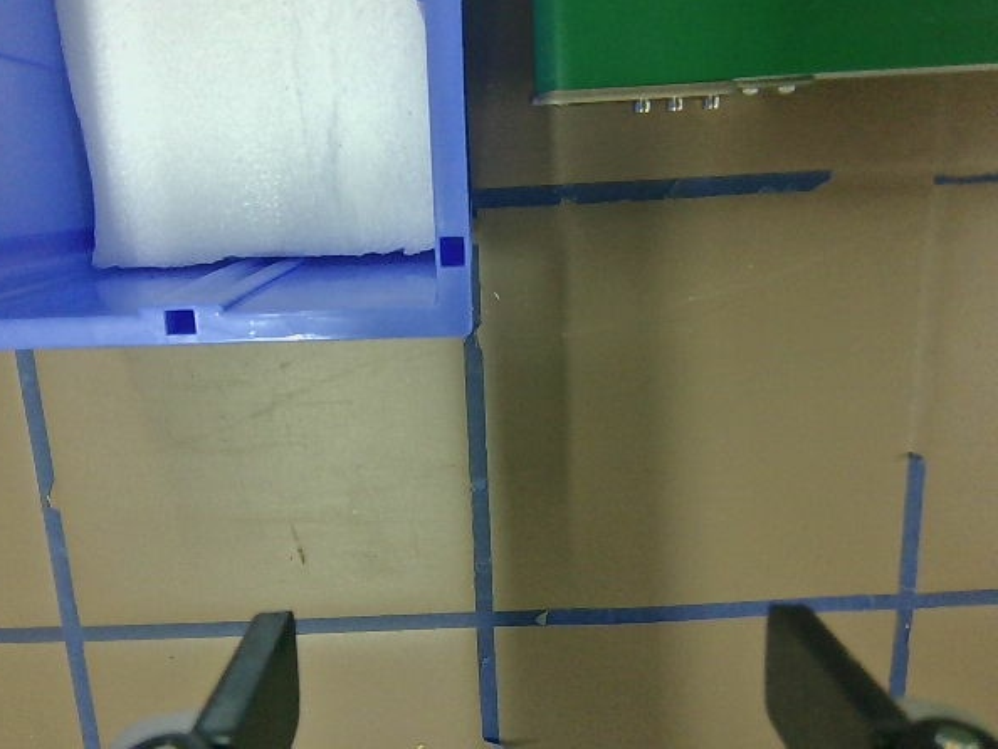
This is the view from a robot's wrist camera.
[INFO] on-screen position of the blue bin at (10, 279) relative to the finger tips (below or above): above
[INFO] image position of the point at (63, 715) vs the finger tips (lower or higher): lower
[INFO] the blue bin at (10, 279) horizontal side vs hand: left
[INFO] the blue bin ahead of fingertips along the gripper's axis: 16.4 cm
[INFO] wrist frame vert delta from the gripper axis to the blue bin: up: 6.8 cm
